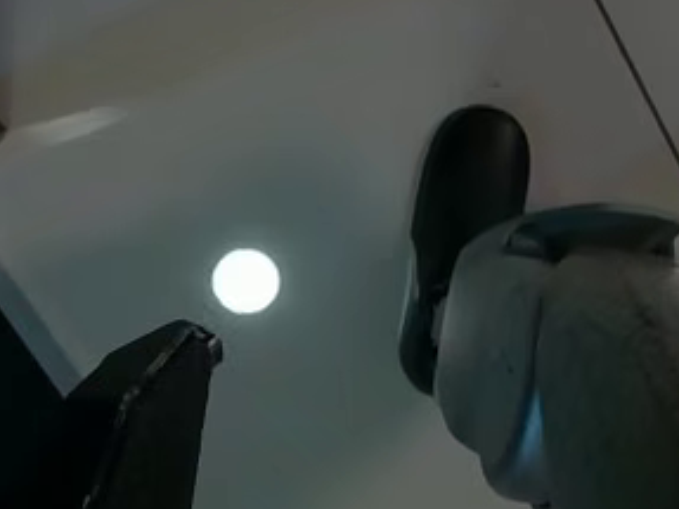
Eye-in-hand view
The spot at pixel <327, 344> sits 26.0 inches from the camera.
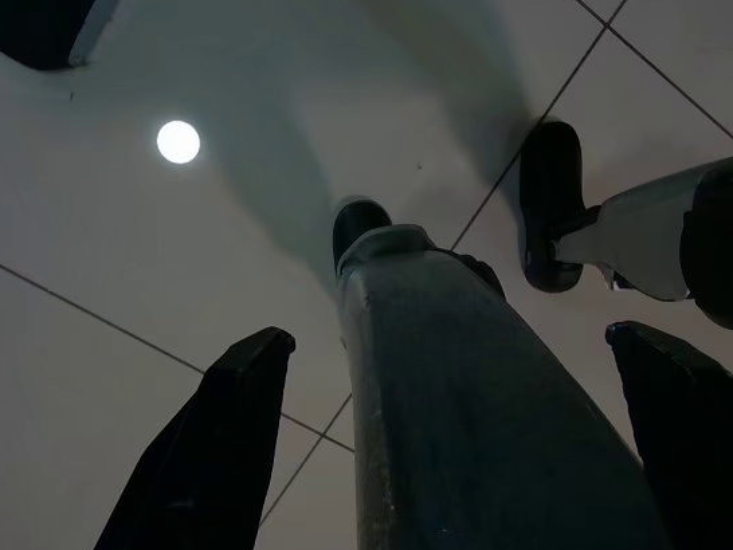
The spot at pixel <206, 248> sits 23.0 inches from the camera.
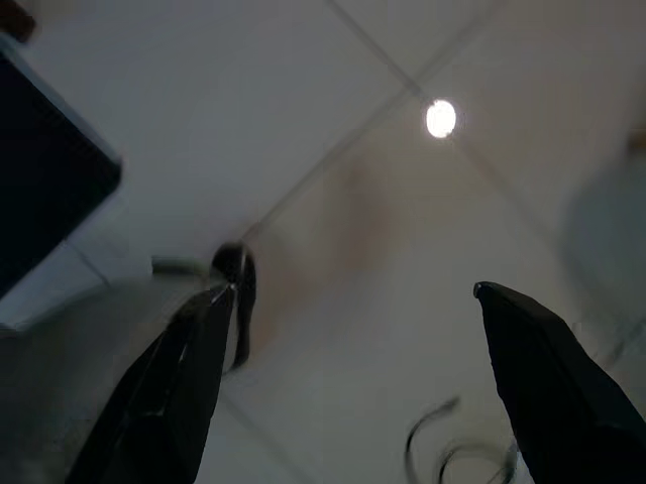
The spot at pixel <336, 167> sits 25.3 inches from the camera.
